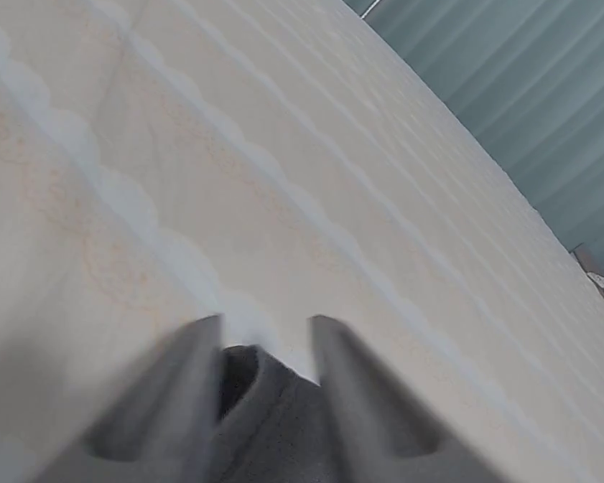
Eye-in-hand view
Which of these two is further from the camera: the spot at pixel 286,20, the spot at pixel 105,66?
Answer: spot at pixel 286,20
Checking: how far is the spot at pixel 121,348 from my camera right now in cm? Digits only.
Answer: 9.3
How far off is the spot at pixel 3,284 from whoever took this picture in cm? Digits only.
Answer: 7.6
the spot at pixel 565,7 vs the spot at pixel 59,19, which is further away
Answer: spot at pixel 565,7
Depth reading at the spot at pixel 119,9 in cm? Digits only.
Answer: 15.8
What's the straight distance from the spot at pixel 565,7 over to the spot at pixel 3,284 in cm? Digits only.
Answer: 147.2
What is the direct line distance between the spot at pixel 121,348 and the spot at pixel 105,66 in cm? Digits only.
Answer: 11.6
